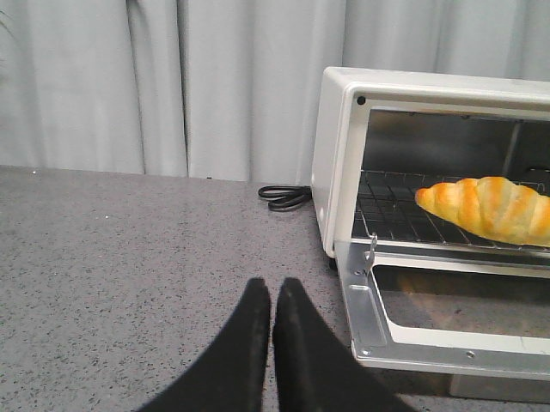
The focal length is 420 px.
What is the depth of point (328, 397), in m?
0.063
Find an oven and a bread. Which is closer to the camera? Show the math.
Oven: at (442, 299), depth ≈ 42.6 cm
Bread: at (501, 210), depth ≈ 37.7 cm
Comparison: 37.7 < 42.6
Answer: bread
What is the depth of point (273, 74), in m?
0.671
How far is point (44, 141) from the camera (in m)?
0.700
